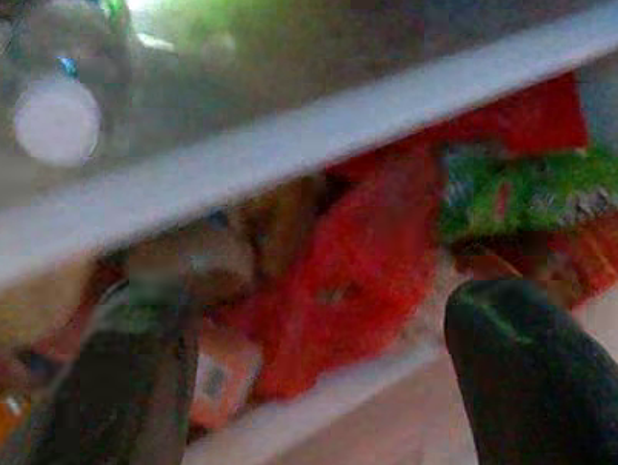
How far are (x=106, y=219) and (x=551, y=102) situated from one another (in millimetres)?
311

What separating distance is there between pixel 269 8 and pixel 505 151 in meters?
0.178

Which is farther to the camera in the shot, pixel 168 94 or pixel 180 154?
pixel 168 94

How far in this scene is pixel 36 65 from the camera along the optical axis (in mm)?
242

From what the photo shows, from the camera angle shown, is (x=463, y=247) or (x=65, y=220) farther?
(x=463, y=247)

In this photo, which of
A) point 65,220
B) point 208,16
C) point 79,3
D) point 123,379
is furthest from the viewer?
point 208,16

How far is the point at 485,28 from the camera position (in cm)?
38.0

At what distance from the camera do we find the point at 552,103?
1.381 feet

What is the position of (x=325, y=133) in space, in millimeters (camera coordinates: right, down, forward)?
(7, -43, 279)

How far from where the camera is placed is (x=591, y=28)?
38.0 centimetres

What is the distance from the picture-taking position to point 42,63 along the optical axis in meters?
0.244

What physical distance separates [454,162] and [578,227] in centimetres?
12.8

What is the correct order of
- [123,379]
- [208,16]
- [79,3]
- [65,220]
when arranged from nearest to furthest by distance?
[123,379]
[65,220]
[79,3]
[208,16]

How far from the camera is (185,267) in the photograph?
1.203 ft

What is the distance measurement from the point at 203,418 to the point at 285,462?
7.9 cm

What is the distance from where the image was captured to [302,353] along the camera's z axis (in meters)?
0.400

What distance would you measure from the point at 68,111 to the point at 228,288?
0.606 feet

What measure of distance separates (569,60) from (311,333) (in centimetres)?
21.3

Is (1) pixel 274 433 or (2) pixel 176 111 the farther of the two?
(1) pixel 274 433

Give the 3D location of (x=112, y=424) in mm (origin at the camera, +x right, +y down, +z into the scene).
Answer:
(-20, 19, 62)

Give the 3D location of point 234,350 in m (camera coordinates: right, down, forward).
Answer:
(-0.046, 0.072, 0.381)

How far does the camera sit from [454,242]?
42.7 centimetres

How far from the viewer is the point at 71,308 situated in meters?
0.332
